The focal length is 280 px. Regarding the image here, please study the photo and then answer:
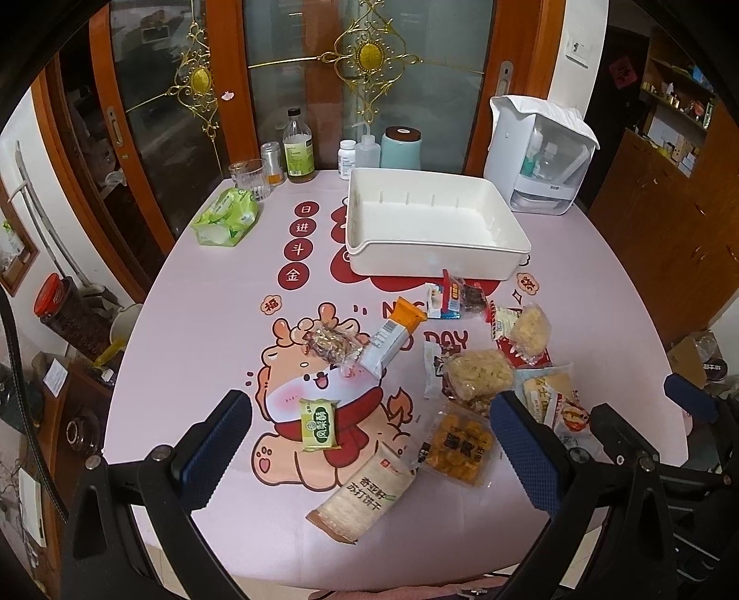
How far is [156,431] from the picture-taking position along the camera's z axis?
30.2cm

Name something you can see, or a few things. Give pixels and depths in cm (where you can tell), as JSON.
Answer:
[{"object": "green tissue pack", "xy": [227, 216], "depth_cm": 51.4}, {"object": "empty white bin", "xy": [434, 258], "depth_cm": 43.4}, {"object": "glass", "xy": [246, 177]}, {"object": "long cracker pack", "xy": [364, 496], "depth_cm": 27.1}, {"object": "orange-cube pack", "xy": [457, 445], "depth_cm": 28.4}, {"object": "small green packet", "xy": [319, 424], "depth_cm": 31.7}]

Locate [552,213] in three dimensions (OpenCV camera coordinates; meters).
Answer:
(0.522, -0.280, 0.644)

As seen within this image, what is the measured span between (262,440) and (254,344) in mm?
143

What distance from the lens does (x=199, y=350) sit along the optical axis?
1.261 ft

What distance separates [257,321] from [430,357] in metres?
0.264

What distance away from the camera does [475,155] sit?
687 millimetres

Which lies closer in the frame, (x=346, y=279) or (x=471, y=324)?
(x=471, y=324)

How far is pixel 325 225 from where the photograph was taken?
1.827 ft

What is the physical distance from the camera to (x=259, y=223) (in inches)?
22.14

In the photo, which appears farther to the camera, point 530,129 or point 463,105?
point 463,105

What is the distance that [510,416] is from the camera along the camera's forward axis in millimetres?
91

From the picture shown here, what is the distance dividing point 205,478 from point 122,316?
1570 mm

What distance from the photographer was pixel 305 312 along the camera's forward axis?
0.432 m

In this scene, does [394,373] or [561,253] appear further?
[561,253]

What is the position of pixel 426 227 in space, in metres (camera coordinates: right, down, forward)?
(0.121, -0.176, 0.564)

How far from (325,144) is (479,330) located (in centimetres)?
62.4

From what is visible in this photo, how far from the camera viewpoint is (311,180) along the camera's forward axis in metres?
0.669
